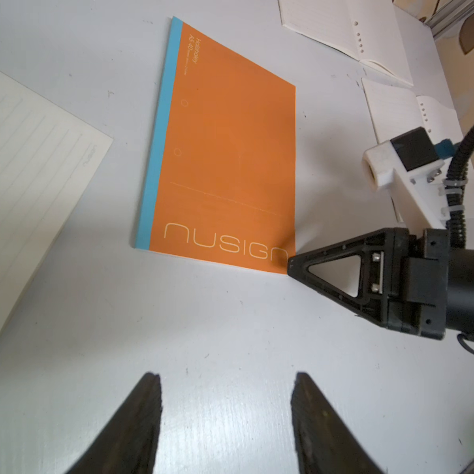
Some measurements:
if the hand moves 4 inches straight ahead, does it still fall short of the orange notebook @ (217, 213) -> Yes
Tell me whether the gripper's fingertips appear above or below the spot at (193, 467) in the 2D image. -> Above
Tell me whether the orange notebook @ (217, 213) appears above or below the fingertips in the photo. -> Above
